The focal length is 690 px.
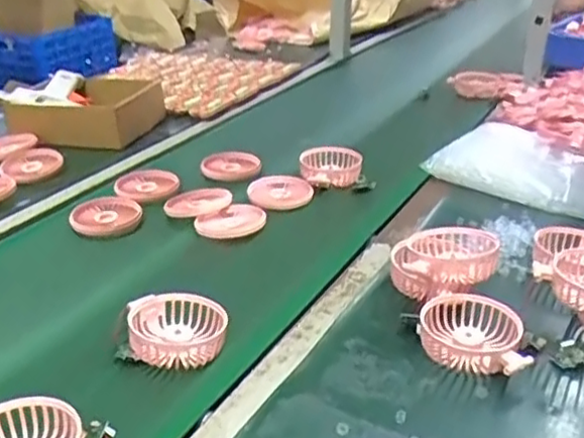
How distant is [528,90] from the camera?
4.268ft

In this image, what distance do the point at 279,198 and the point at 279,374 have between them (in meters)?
0.353

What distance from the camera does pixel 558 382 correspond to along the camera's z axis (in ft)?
1.989

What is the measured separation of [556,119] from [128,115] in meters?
0.690

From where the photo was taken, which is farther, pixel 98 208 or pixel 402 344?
pixel 98 208

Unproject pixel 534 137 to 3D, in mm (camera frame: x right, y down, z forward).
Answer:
(360, -121, 1024)

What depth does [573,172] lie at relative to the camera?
90.4 cm

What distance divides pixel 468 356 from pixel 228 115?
74.5 centimetres

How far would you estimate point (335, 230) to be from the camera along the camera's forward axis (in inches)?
38.06

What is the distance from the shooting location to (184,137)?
1.107m

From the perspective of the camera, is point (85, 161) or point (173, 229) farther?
point (85, 161)

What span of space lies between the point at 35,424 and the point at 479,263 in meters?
0.414

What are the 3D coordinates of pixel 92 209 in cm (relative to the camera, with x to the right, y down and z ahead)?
(-24.9, -1.2, 86.3)

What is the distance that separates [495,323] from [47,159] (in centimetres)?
67.3

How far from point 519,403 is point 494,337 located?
0.073 meters

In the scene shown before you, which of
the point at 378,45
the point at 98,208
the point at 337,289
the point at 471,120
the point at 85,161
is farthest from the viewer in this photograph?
the point at 378,45

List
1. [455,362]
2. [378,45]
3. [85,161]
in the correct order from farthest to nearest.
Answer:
[378,45], [85,161], [455,362]

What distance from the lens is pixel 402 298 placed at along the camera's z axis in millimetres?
702

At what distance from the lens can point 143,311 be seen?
25.95 inches

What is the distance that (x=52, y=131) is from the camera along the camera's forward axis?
3.550 feet

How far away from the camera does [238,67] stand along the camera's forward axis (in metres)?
1.398

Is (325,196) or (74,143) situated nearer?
(325,196)

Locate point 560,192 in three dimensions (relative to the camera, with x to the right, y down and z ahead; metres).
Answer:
(0.342, -0.034, 0.877)
